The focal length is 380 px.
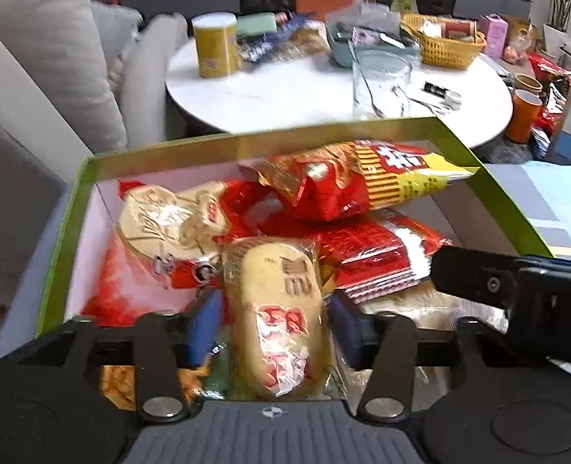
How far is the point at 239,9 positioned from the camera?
184.9 centimetres

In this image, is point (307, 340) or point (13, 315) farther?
point (13, 315)

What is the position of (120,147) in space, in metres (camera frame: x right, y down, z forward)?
(-0.243, -0.123, 0.510)

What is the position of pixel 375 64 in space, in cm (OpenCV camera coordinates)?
(13.0, -23.7, 49.0)

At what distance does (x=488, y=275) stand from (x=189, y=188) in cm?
21.5

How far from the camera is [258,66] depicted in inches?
28.50

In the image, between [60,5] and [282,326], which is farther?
[60,5]

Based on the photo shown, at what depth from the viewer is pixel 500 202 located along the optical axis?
8.56 inches

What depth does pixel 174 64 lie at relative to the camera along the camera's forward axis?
0.75m

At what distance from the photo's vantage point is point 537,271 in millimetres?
78

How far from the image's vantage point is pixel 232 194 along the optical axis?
0.769 ft

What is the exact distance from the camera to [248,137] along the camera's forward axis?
0.842 ft

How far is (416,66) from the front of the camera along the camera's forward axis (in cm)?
67.6

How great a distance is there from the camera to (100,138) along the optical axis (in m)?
0.45

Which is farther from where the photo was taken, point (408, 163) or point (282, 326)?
point (408, 163)

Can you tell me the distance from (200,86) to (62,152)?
0.38 metres

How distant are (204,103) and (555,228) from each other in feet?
1.84

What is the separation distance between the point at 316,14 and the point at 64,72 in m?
0.66

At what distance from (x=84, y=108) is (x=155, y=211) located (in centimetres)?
26.4

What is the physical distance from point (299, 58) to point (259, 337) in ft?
2.40

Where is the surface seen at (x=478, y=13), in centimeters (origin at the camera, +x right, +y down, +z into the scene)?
(127.3, -138.4, 190.4)

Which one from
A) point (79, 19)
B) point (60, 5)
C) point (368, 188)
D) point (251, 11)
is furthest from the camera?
point (251, 11)

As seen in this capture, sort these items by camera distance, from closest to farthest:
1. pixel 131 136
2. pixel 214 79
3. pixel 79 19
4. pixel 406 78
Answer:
1. pixel 79 19
2. pixel 406 78
3. pixel 131 136
4. pixel 214 79
